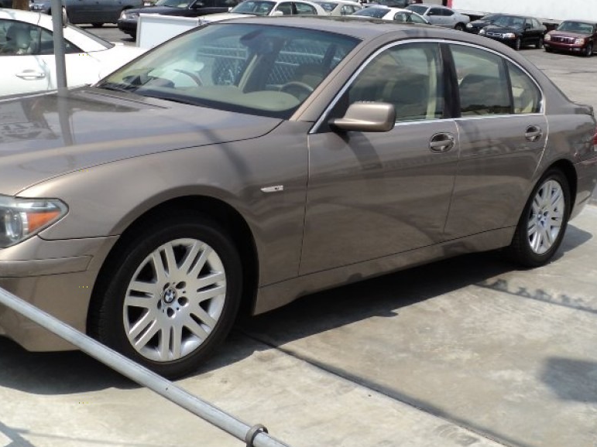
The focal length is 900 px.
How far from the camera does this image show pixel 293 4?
1050 inches

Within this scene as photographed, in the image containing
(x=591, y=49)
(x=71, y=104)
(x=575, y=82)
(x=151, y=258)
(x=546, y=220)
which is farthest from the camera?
(x=591, y=49)

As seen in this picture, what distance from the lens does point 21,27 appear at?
8202 mm

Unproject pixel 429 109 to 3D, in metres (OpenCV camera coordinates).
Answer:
(0.76, -0.66, 5.16)

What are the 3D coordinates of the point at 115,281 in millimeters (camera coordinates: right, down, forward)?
(-755, 241, 3736)

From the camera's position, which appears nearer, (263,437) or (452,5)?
(263,437)

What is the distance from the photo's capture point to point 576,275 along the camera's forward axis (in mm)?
6226

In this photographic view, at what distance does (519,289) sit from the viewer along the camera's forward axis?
19.2 feet

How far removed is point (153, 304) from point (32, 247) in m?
0.62

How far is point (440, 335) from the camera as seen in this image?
4933mm

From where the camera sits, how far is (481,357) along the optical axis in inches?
184

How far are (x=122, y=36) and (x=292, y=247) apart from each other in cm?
2641

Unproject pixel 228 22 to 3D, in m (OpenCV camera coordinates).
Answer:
(-0.43, -1.23, 5.45)

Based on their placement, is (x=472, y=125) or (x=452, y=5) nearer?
(x=472, y=125)

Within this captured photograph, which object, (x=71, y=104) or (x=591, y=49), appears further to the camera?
(x=591, y=49)

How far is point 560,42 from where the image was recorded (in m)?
35.2

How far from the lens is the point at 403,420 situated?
3.90m

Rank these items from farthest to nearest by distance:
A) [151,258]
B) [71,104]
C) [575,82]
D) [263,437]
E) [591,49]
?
[591,49]
[575,82]
[71,104]
[151,258]
[263,437]

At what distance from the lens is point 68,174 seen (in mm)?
3633

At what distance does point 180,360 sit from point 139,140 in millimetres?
1003

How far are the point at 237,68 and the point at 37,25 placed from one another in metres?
4.00

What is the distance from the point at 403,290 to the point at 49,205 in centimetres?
270

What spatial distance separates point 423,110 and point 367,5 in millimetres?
29897
